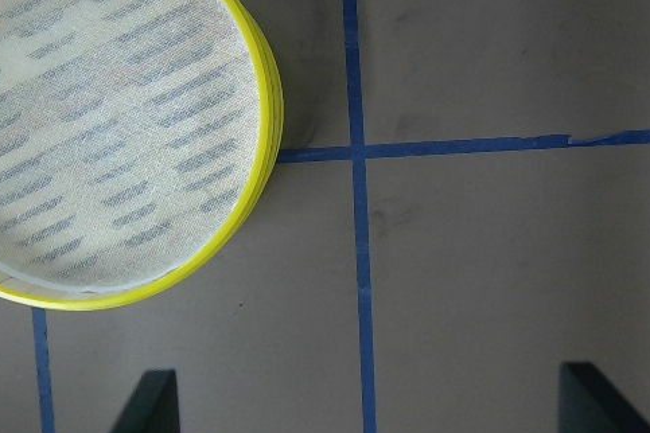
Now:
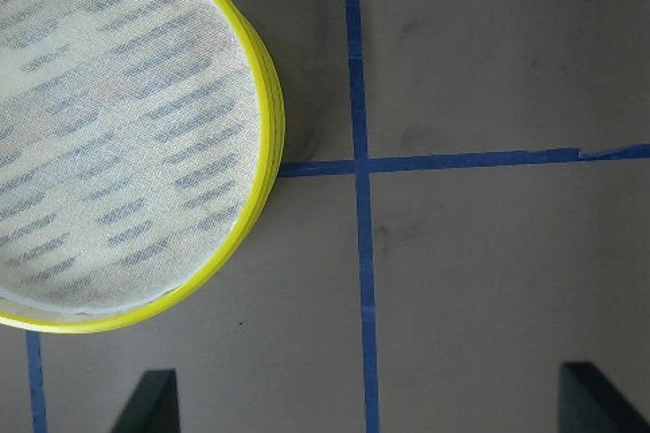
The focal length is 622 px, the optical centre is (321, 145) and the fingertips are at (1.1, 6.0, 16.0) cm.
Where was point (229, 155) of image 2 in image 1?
[230, 139]
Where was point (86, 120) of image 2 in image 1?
[91, 106]
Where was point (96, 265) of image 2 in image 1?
[101, 246]
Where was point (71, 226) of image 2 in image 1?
[78, 208]
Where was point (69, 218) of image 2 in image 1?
[75, 200]
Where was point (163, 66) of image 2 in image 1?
[166, 54]
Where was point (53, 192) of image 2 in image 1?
[60, 176]
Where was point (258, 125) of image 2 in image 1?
[257, 110]
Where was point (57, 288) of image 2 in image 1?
[64, 268]
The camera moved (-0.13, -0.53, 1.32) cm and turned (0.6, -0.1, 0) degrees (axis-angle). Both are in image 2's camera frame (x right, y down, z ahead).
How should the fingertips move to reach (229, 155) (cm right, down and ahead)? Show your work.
Same point in image 1: (230, 139)
Lens distortion: small
Corrected for the turn = (230, 139) rotated by (-0.6, 0.1, 0) degrees = (231, 146)
Parallax in y = 146 - 155 = -9 px, too small to triangulate
Depth ~ 35.4 cm
Right of the camera = (x - centre x) * depth / focal length = (229 - 321) * 35.4 / 622 = -5.2 cm
Down from the camera = (y - centre y) * depth / focal length = (155 - 145) * 35.4 / 622 = 0.6 cm
From the fingertips = (right, down, depth) - fingertips = (-5.2, 0.6, 35.4) - (1.1, 6.0, 16.0) = (-6.3, -5.4, 19.4) cm
Between the fingers? no
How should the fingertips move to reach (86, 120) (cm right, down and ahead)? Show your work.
Same point in image 1: (91, 106)
Lens distortion: small
Corrected for the turn = (91, 106) rotated by (-0.6, 0.1, 0) degrees = (92, 113)
Parallax in y = 113 - 120 = -7 px, too small to triangulate
Depth ~ 35.2 cm
Right of the camera = (x - centre x) * depth / focal length = (86 - 321) * 35.2 / 622 = -13.3 cm
Down from the camera = (y - centre y) * depth / focal length = (120 - 145) * 35.2 / 622 = -1.4 cm
From the fingertips = (right, down, depth) - fingertips = (-13.3, -1.4, 35.2) - (1.1, 6.0, 16.0) = (-14.4, -7.4, 19.2) cm
Between the fingers? no
